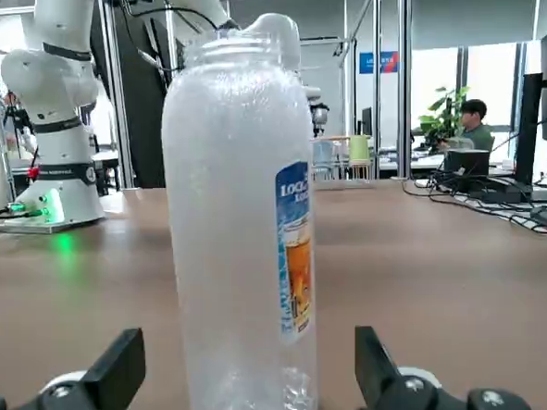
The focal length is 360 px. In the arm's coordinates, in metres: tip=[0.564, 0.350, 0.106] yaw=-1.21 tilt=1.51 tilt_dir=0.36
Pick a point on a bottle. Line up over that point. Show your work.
Bottle: at (237, 123)
Spot straight below the gripper: below the image
Error right in the image ≈ -0.006 m
Error up in the image ≈ 0.040 m
Image right, in the arm's axes = (cos(yaw), sin(yaw)) = (cos(-1.21), sin(-1.21)) = (0.353, -0.936)
Image up, in the arm's axes = (-sin(yaw), cos(yaw)) = (0.936, 0.353)
Move = error right × image right + error up × image up = -0.006 × (0.353, -0.936) + 0.040 × (0.936, 0.353) = (0.035, 0.020) m
Goal = tip + move = (0.564, 0.350) + (0.035, 0.020) = (0.599, 0.370) m
Length of the move = √(0.035² + 0.020²) = 0.040 m
Lined up already (within 0.02 m)? 0.040 ≥ 0.02, so no
